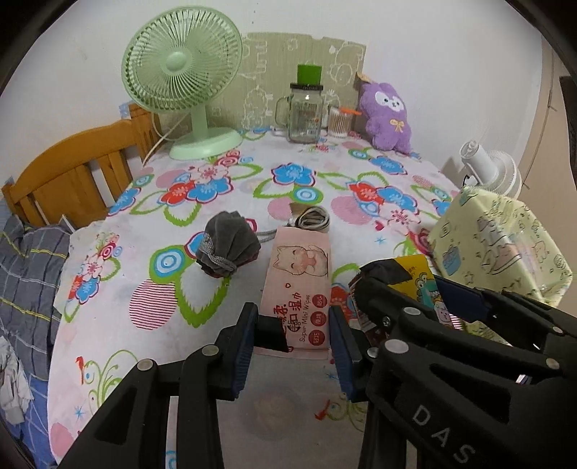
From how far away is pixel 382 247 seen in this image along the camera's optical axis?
0.807ft

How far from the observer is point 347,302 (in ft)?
0.64

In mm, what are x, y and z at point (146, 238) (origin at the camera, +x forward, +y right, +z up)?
(238, -183, 17)

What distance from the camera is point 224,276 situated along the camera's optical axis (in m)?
0.21

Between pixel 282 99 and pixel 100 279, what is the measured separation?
22.16 inches

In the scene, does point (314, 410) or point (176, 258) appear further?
point (176, 258)

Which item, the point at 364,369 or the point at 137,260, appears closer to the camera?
the point at 364,369

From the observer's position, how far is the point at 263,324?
0.11 metres

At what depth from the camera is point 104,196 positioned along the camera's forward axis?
54.2 cm

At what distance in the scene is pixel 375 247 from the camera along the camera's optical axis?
0.805 ft

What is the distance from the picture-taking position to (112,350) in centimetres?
14.2

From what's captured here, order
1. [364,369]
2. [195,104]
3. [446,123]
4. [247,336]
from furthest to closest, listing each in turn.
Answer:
[446,123] → [195,104] → [247,336] → [364,369]

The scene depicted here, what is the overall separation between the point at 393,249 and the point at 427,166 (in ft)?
1.21

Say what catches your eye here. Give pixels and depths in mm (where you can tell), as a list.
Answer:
- glass jar mug (305,112)
- green fan (184,75): 239 mm
- grey balled sock (227,248): 188 mm
- flowered tablecloth (151,274): 205 mm
- swab cup (339,120): 480 mm

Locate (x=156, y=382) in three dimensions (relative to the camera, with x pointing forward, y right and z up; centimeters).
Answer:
(5.8, -4.8, -4.6)

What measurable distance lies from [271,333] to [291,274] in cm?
3.8

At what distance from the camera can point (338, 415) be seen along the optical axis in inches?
5.06

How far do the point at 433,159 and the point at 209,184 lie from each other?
79.8 cm
